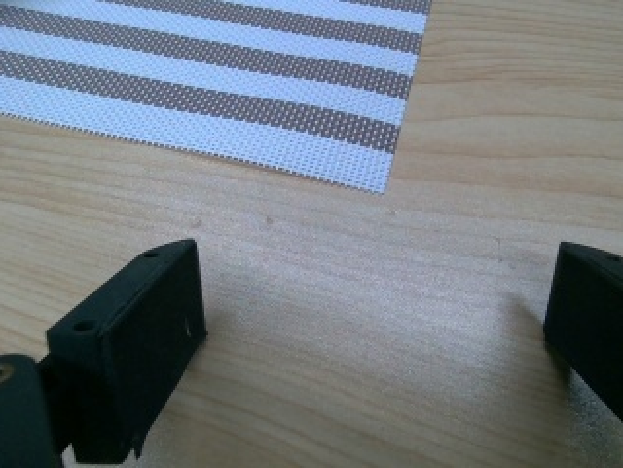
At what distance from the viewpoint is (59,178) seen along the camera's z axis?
0.415ft

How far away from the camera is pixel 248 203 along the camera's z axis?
11.9 centimetres

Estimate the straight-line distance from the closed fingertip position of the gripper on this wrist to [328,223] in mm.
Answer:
15

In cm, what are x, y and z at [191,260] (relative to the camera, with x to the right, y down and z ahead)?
(-2.3, 0.5, 8.3)

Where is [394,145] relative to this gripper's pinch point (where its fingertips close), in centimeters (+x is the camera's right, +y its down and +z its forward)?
(0.9, -3.3, 1.4)

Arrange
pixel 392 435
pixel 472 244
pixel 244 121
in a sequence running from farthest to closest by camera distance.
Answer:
pixel 244 121 → pixel 472 244 → pixel 392 435

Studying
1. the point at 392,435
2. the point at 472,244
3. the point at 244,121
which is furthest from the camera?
the point at 244,121

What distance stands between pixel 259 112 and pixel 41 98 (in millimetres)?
72

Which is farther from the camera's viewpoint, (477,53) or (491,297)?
(477,53)

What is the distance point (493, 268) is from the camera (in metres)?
0.106

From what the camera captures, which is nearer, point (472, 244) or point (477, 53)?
point (472, 244)

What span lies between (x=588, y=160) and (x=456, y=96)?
44 mm

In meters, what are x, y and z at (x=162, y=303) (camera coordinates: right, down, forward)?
(-0.025, 0.012, 0.072)

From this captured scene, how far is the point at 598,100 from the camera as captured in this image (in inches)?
5.18

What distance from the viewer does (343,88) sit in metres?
0.138

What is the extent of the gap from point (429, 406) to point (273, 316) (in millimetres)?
41

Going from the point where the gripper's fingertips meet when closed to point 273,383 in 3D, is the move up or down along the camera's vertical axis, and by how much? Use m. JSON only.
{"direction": "down", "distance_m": 0.027}

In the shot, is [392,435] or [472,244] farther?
[472,244]

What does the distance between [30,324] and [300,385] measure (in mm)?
67

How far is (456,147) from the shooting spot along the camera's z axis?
0.125m

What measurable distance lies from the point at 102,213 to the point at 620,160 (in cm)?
15.0

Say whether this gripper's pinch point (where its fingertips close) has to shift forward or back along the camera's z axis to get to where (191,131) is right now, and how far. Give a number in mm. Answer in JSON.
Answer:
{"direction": "forward", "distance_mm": 20}

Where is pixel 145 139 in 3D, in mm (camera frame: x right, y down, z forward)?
(-50, -29, 131)

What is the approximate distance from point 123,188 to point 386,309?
8.1cm

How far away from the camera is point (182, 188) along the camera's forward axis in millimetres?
122

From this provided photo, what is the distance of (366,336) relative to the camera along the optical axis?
0.326 ft

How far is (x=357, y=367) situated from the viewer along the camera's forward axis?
9.6 cm
